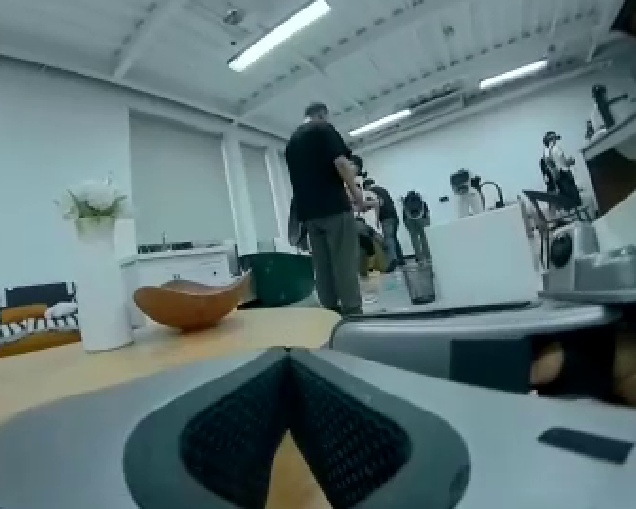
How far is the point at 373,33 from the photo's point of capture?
257.1cm

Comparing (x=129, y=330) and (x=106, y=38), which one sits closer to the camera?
(x=129, y=330)

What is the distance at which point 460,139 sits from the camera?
4.731 m

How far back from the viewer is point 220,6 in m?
1.844

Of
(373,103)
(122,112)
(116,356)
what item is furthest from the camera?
(373,103)

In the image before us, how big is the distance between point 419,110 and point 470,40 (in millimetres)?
1630

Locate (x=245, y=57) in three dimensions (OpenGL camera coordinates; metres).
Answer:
(-0.656, 1.857, -2.243)

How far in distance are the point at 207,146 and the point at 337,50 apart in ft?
6.874

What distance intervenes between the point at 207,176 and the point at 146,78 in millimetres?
1423

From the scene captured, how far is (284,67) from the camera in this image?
299.3cm

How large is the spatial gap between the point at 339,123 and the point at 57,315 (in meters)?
4.705

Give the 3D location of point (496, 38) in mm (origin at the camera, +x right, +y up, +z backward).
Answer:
(2608, 2866, -3017)

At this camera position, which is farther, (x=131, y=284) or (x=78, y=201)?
(x=131, y=284)

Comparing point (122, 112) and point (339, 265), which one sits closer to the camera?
point (339, 265)

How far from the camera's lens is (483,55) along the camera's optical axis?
3.353 meters

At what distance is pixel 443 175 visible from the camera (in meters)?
4.968

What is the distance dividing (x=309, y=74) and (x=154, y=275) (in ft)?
9.243

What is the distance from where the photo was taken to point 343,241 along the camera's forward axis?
1798mm

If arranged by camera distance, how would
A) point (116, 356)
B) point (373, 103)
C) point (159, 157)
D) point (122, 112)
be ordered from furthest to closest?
point (373, 103), point (159, 157), point (122, 112), point (116, 356)

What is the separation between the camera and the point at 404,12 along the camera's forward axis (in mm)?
2365

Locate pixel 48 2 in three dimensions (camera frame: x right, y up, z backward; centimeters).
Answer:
(-208.4, 193.0, -110.1)

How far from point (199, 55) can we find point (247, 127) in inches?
63.61

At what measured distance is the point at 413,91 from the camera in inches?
155.71
